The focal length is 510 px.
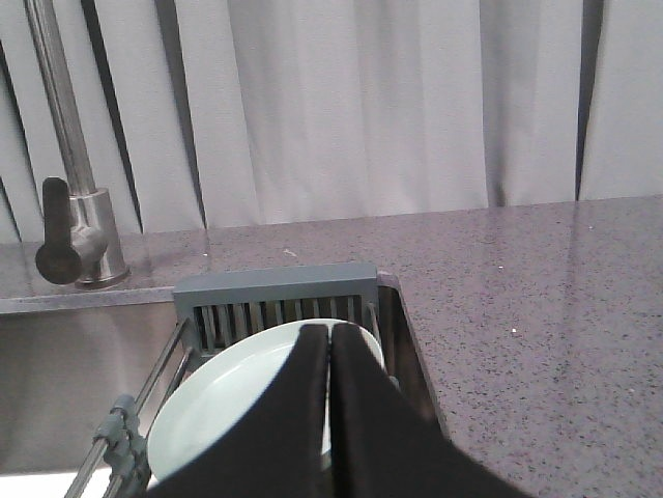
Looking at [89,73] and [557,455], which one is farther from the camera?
[89,73]

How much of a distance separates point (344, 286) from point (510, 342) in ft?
0.469

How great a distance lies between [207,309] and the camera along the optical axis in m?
0.472

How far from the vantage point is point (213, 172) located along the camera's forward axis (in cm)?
62.3

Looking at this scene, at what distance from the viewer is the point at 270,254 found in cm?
55.7

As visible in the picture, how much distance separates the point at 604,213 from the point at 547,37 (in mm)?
206

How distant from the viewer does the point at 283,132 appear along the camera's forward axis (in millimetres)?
618

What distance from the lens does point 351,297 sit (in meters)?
0.444

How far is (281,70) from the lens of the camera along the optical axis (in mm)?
594

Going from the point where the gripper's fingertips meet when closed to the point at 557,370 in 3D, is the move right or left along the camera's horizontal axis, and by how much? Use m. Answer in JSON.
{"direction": "right", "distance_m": 0.144}

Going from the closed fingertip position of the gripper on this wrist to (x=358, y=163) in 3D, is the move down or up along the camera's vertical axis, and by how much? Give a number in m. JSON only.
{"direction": "up", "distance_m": 0.117}

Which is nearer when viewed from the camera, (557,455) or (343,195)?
(557,455)

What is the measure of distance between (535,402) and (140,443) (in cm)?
25.5

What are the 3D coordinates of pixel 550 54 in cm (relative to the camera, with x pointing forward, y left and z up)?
(55.9, -23.8, 19.6)

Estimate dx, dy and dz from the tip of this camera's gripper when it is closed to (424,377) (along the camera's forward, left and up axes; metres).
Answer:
(0.211, -0.060, -0.063)

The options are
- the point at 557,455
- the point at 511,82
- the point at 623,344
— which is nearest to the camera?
the point at 557,455

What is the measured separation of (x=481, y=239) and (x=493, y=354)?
209 mm

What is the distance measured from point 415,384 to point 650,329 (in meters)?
0.172

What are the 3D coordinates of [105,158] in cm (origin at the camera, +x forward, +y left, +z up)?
(61.9, 27.5, 9.2)

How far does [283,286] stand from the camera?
0.451 metres

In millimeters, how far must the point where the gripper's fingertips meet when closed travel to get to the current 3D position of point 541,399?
233

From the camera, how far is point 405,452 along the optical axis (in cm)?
6.7

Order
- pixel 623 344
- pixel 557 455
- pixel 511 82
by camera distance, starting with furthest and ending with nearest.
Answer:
pixel 511 82
pixel 623 344
pixel 557 455

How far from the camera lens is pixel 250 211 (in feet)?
2.114

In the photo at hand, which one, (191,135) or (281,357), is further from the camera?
(191,135)

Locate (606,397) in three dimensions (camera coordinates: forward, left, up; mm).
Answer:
(302, -161, -96)

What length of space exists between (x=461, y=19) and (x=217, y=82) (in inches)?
11.14
